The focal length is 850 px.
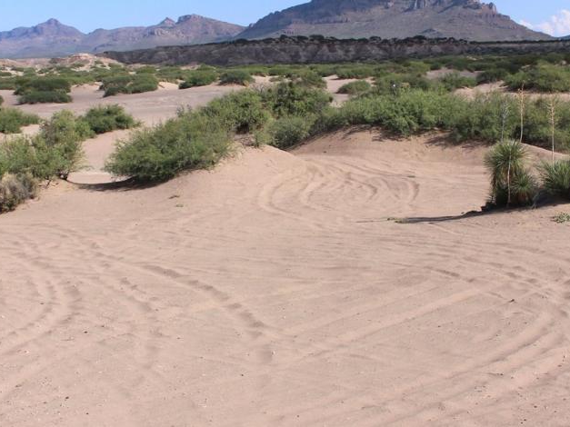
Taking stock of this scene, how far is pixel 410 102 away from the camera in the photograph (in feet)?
66.4

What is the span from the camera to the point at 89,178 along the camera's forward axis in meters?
18.2

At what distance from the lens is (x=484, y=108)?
61.3 feet

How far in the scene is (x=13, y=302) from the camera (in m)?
8.42

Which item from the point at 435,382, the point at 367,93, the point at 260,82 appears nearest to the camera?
the point at 435,382

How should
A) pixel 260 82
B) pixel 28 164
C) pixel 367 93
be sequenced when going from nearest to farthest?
1. pixel 28 164
2. pixel 367 93
3. pixel 260 82

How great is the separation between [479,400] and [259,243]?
579cm

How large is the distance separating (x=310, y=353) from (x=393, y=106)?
14.7 m

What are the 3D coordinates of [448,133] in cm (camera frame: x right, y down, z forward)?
(373, -183, 1916)

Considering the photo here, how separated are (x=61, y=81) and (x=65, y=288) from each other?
46.1m

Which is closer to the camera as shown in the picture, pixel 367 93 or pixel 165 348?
pixel 165 348

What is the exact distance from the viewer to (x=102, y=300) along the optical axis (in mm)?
8295

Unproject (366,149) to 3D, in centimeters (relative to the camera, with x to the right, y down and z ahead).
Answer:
(190, -149, 1959)

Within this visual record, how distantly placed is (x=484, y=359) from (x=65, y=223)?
8903 millimetres

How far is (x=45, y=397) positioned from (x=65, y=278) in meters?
3.90

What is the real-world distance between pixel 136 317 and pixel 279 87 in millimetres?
19969

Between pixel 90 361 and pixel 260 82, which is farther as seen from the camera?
pixel 260 82

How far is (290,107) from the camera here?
85.9ft

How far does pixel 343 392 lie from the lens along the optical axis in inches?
212

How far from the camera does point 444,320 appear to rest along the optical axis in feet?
22.3

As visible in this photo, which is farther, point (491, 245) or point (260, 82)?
point (260, 82)

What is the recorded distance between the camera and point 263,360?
6.15 metres

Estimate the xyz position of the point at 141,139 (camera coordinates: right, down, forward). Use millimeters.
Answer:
(-2744, -1418, 16230)
